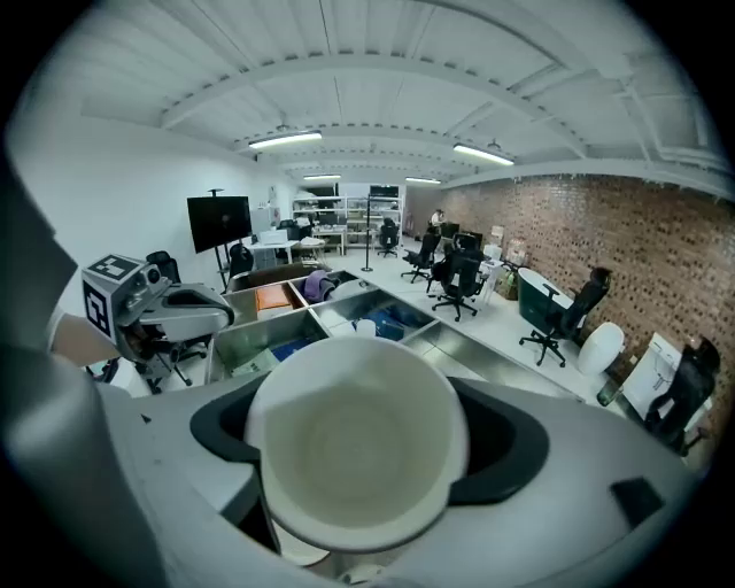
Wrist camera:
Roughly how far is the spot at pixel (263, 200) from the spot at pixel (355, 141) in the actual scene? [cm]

Measured point to point, the spot at pixel (263, 200) and the spot at pixel (355, 141) are 251.5 cm apart.

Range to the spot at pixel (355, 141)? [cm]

The spot at pixel (355, 141) lies at roughly 296.7 cm from the camera.

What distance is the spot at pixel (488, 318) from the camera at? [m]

In camera coordinates, the spot at pixel (488, 318) has a depth of 2.250 m.

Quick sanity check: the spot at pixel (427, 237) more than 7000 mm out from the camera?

Nope.

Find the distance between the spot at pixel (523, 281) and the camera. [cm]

Along the camera's viewing axis, the spot at pixel (523, 281) is 211.3 cm out.

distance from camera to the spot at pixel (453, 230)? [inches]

In this image, the depth of the spot at pixel (453, 230) is roughly 180.4 in.

